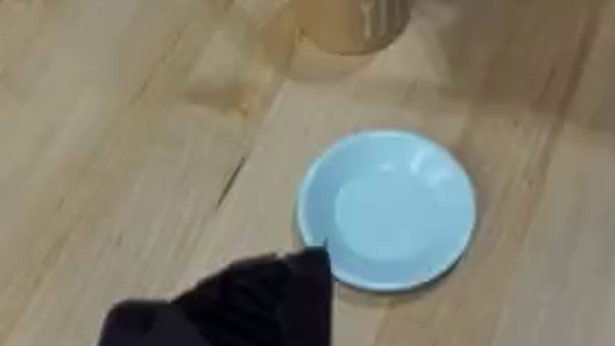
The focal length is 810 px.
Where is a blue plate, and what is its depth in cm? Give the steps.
Location: (387, 209)
Edges: (298, 210), (474, 210)
Apparent span = 474 - 298 = 176 px
True span ~ 7.7 cm
Depth = focal length * true span / apparent span = 810 * 7.7 / 176 = 35.4 cm
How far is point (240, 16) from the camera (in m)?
0.422
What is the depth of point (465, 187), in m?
0.360
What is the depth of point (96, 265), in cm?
36.1
